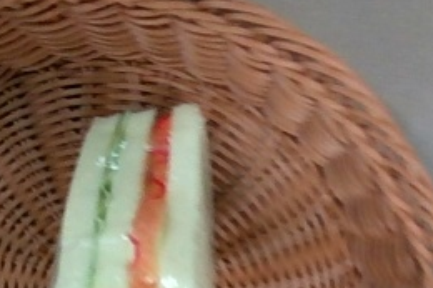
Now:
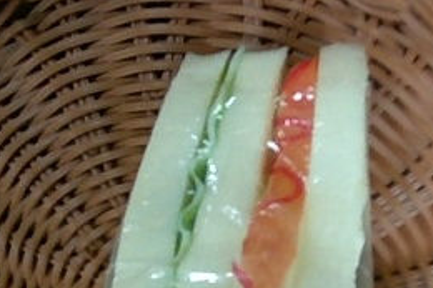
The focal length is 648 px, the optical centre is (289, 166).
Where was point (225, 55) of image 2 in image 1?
[118, 116]
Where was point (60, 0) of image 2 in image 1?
[6, 88]
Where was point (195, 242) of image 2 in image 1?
[106, 224]
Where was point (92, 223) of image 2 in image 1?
[41, 233]
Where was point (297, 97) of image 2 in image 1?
[160, 137]
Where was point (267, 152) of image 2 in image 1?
[144, 172]
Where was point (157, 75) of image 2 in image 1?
[76, 131]
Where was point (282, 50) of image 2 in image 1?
[153, 110]
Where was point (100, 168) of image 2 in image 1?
[44, 195]
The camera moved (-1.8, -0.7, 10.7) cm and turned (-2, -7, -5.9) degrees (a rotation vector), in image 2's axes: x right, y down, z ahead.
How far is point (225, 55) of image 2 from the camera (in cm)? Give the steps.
In image 1: (118, 116)
Lens distortion: small
Without the rotation = (118, 116) rotated by (2, 7, 5.9) degrees = (207, 82)
Parallax in y = 82 - 55 = 27 px
Pixels from centre = 82 - 166 = -84 px
Depth = (focal length · move down - pixels from centre · move ahead) / parallax = (648 · (-0.7) - (-84) · 10.7) / 27 = (-453.6 - (-898.8)) / 27 = 445.2 / 27 = 16.5 cm
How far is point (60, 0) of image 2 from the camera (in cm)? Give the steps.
In image 1: (6, 88)
Lens distortion: small
Without the rotation = (6, 88) rotated by (2, 7, 5.9) degrees = (105, 45)
Parallax in x = 105 - 60 = 45 px
Pixels from centre = 105 - 289 = -184 px
Depth = (focal length · move right - pixels from centre · move ahead) / parallax = (648 · (-1.8) - (-184) · 10.7) / 45 = (-1166.4 - (-1968.8)) / 45 = 802.4 / 45 = 17.8 cm
